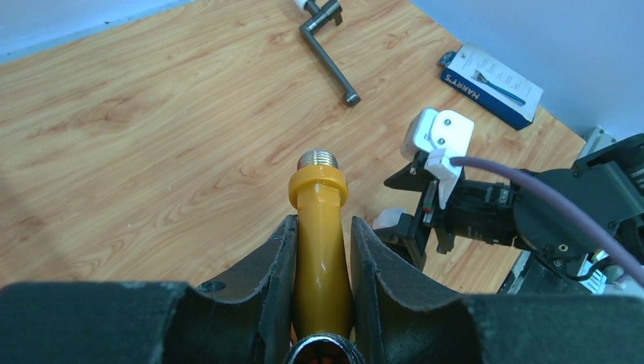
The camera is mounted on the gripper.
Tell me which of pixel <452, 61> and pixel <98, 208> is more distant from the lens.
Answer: Pixel <452, 61>.
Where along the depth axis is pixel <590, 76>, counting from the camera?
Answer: Roughly 66 cm.
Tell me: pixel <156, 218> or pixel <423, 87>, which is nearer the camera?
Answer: Pixel <156, 218>.
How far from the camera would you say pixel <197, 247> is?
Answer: Roughly 40 cm.
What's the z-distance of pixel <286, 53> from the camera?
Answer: Roughly 59 cm.
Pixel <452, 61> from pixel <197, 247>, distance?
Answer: Roughly 57 cm.
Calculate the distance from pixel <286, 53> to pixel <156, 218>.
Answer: Roughly 36 cm.
